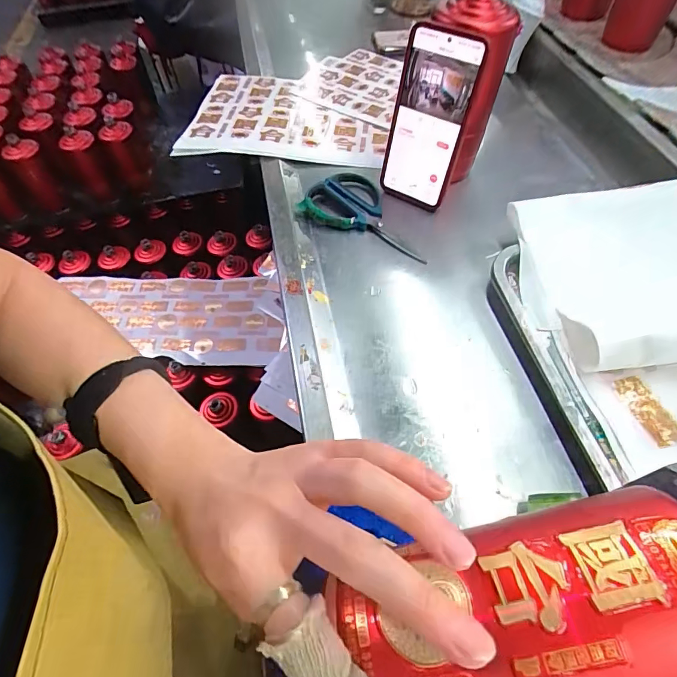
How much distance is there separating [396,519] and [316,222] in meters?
0.375

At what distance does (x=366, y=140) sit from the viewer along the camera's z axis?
59.4 centimetres

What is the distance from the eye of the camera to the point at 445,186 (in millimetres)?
481

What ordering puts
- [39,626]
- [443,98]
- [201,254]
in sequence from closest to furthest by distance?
1. [39,626]
2. [443,98]
3. [201,254]

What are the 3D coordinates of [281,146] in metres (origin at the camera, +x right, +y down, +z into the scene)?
(-0.076, -0.258, 0.567)

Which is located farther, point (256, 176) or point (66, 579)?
point (256, 176)

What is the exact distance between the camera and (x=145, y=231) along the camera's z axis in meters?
1.180

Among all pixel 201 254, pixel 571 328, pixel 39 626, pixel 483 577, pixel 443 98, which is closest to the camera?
pixel 39 626

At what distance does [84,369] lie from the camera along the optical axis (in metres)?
0.280

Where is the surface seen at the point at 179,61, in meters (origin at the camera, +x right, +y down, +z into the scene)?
(-0.534, -0.931, 1.418)

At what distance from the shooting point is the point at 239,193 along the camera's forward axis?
3.877ft

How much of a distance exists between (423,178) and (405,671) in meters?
0.453

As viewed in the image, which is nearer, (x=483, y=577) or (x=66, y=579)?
(x=66, y=579)

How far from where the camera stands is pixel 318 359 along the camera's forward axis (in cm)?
37.6

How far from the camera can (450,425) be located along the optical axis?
13.62 inches

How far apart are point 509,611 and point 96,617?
15.6 centimetres

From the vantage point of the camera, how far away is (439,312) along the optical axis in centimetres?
41.3

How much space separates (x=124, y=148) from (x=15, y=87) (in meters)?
0.502

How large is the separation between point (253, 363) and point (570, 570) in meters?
0.727

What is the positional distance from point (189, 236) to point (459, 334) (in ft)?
2.934

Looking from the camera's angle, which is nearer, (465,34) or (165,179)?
(465,34)

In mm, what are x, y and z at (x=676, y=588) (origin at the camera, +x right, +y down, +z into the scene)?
(128, 94, 159)

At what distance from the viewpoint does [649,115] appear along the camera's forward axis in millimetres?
575
